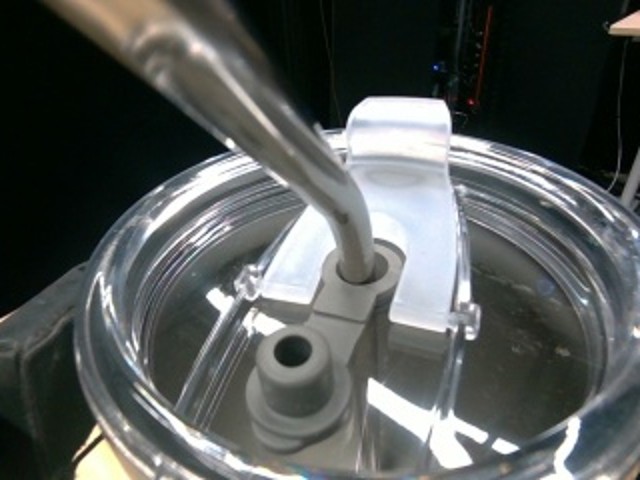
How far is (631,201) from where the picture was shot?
5.589ft

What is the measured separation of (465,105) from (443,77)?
0.171 metres

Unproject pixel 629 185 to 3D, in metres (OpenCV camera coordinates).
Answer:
(1.175, -0.209, 1.677)

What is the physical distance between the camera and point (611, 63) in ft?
4.809

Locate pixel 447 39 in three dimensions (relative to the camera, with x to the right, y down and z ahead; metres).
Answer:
(0.530, -0.840, 1.822)

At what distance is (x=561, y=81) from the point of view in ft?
5.162

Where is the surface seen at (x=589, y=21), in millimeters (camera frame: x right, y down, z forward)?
(869, -708, 1418)

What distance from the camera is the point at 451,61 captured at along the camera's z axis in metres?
1.877

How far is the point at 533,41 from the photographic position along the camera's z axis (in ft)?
5.249

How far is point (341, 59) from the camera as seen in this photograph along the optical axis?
162.6cm

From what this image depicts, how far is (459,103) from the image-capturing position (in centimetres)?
197.5

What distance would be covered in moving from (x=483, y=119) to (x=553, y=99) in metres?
0.345

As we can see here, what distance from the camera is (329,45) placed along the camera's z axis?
5.157 feet

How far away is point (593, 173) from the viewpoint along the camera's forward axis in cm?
183.7
